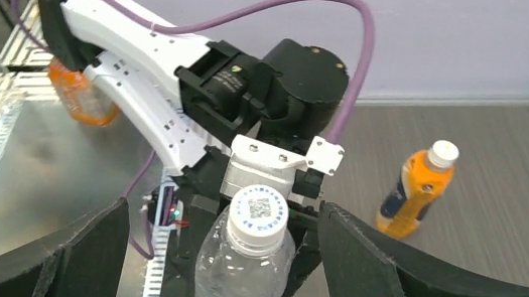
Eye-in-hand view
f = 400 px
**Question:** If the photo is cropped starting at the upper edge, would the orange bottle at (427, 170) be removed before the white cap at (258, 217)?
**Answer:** yes

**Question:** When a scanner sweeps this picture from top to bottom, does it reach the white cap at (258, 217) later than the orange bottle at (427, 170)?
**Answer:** yes

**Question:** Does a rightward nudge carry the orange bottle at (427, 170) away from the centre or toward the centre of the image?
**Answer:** away from the centre

